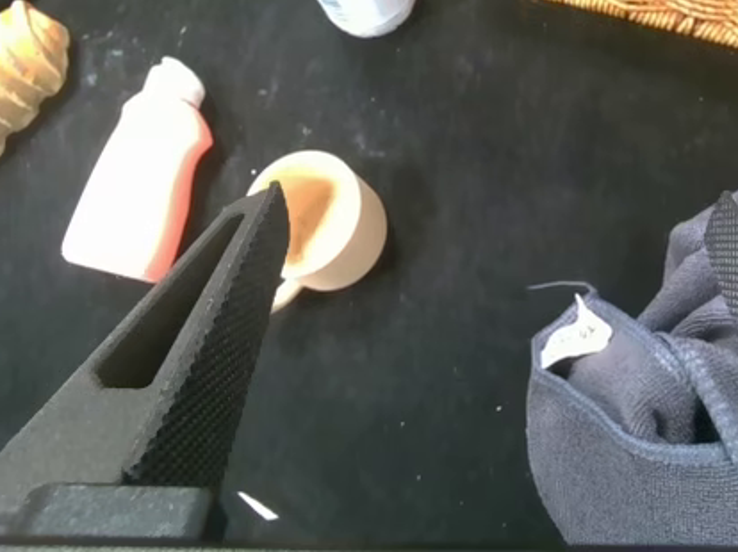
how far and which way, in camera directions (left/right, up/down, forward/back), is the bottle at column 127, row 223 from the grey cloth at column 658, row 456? 21.6 centimeters to the left, 7.0 centimeters up, 11.2 centimeters forward
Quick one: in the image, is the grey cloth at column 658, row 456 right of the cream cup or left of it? Right
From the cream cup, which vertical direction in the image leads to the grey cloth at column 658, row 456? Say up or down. Down
